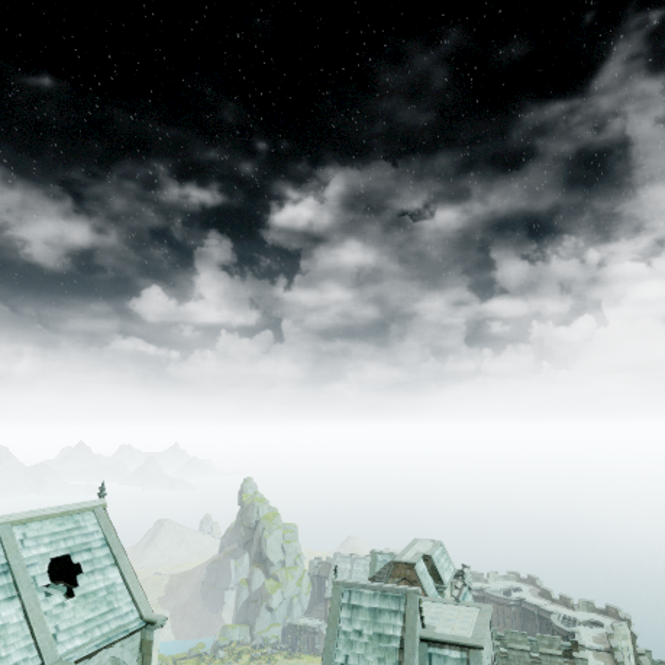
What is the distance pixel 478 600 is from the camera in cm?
8055

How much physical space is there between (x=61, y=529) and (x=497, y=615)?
7347cm

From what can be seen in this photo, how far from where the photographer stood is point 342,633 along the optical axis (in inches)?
1141

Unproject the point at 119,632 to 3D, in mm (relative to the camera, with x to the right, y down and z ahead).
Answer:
(-11069, 15722, 25581)

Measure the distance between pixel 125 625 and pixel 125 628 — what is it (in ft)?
0.54

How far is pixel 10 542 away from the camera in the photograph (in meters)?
24.7

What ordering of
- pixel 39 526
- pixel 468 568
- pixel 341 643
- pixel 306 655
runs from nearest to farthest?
pixel 39 526 → pixel 341 643 → pixel 468 568 → pixel 306 655

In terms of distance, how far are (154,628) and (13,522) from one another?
9.47 metres

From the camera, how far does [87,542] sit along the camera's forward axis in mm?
28152

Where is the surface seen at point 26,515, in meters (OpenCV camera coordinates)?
(-16.61, 10.01, 26.36)

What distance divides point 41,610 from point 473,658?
74.1 feet

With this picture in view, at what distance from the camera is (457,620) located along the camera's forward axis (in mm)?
30423

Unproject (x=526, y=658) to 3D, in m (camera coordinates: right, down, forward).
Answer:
(18.32, 30.65, 45.27)

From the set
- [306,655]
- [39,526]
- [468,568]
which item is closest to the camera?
[39,526]

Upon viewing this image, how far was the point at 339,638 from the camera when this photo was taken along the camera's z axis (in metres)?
28.9

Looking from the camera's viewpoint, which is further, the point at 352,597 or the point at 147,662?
the point at 352,597

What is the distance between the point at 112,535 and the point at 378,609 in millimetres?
16805

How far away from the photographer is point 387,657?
90.2 ft

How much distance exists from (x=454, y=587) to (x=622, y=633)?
21351 millimetres

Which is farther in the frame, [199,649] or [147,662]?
[199,649]

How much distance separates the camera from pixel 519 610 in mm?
75483

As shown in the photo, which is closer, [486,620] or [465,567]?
[486,620]

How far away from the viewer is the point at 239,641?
8264 cm
